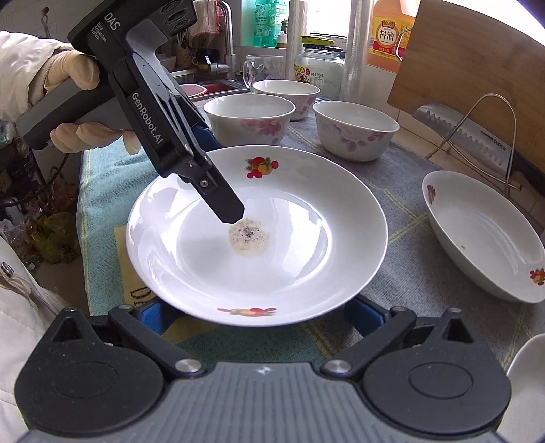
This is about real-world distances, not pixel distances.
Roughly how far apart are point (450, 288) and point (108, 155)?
1.459ft

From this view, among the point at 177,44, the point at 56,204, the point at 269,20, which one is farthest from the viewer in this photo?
the point at 56,204

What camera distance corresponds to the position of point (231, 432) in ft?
0.122

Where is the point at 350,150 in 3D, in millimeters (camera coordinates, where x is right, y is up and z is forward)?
(103, 97, 280)

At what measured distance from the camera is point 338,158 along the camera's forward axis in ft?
1.007

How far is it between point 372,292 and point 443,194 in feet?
0.565

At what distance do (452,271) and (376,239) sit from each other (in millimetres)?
108

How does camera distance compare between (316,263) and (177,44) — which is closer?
(316,263)

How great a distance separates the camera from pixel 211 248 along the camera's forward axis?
0.176 meters

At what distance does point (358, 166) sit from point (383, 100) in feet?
0.959

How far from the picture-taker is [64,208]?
1.335 m

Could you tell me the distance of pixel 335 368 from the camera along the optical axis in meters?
0.056

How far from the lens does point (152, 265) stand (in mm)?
132

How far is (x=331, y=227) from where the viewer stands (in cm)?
18.8

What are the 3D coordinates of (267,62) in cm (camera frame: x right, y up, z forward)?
(1.0, 35.3, 44.9)

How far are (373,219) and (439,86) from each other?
331mm

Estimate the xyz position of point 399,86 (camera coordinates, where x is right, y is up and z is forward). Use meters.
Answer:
(0.234, 0.251, 0.342)

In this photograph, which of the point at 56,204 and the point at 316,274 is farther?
the point at 56,204

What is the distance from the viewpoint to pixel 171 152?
115 millimetres

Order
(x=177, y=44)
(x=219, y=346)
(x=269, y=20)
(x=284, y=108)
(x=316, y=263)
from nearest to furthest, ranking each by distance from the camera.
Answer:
(x=219, y=346) < (x=316, y=263) < (x=284, y=108) < (x=269, y=20) < (x=177, y=44)

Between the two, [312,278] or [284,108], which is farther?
[284,108]

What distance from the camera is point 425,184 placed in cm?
22.9

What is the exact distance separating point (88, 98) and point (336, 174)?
7.70 inches
